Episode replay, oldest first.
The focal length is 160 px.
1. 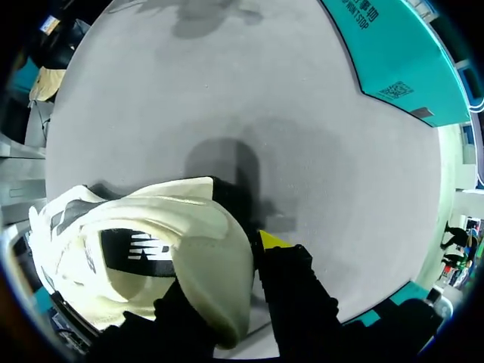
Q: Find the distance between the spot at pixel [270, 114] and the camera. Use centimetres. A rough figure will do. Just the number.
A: 15
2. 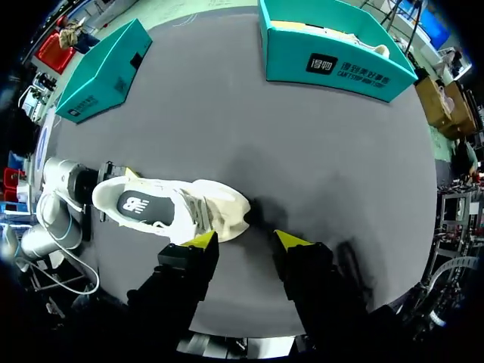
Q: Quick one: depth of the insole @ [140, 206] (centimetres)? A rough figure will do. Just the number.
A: 25
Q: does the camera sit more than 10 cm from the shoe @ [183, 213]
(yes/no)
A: Yes
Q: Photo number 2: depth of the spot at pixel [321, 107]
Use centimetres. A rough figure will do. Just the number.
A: 29
